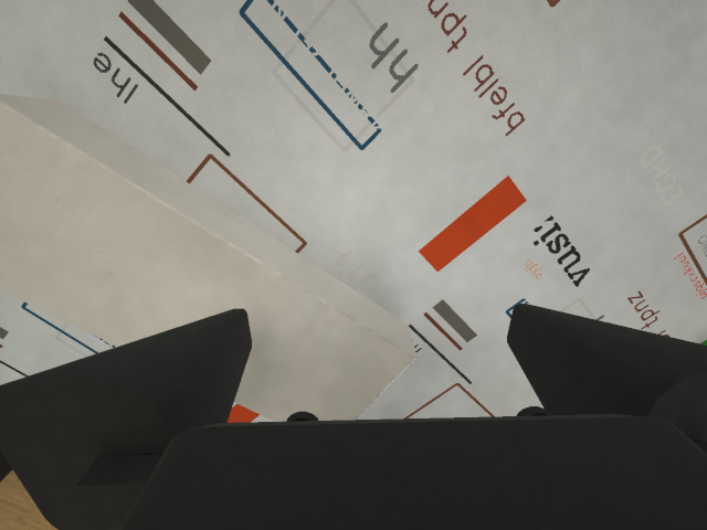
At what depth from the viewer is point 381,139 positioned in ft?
0.393

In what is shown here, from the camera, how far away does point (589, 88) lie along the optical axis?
114 mm

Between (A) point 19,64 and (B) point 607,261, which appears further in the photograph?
(B) point 607,261

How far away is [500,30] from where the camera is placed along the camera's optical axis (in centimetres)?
10.7

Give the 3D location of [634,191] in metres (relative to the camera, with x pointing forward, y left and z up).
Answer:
(0.129, -0.117, 0.030)

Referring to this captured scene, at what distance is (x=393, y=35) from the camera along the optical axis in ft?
0.351

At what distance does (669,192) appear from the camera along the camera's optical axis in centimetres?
13.0

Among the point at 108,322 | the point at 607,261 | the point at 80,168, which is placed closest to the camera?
the point at 80,168

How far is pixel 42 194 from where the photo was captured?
0.327 ft

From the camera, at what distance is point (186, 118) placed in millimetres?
116

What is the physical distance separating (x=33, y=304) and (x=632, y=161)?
0.775 feet

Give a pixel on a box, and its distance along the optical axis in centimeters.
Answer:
[178, 266], 11.0 centimeters

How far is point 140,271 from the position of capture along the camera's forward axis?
0.363 feet

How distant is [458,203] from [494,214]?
0.016 metres

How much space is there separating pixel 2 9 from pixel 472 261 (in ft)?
0.626

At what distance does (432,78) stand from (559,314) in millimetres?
89

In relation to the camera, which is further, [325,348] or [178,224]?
[325,348]

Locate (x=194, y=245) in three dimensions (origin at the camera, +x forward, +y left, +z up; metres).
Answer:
(0.107, 0.055, 0.007)
